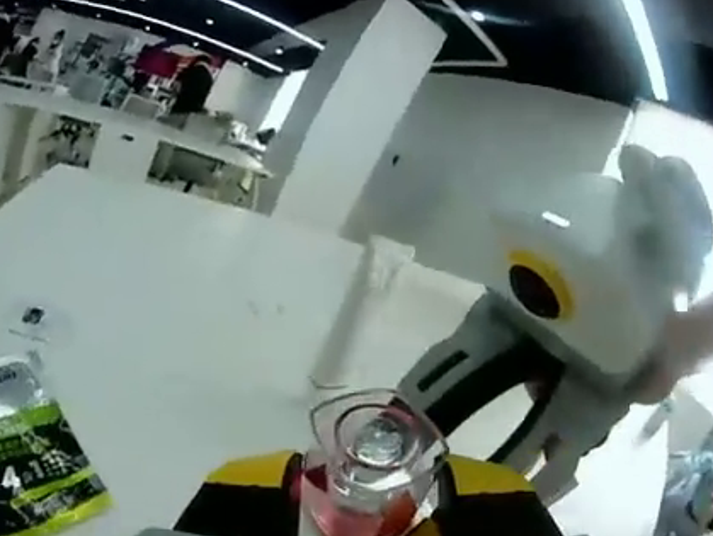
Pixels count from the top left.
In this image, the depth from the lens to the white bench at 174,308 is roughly 40 centimeters.
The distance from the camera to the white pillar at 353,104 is 260 centimeters.
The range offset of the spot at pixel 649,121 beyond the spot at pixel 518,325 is 176 centimeters.
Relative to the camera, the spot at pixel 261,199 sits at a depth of 289 centimeters.
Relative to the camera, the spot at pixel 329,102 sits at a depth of 251 centimeters.
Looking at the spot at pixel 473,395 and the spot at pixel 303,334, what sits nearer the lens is the spot at pixel 473,395.
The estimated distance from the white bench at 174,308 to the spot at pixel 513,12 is 308 centimeters.
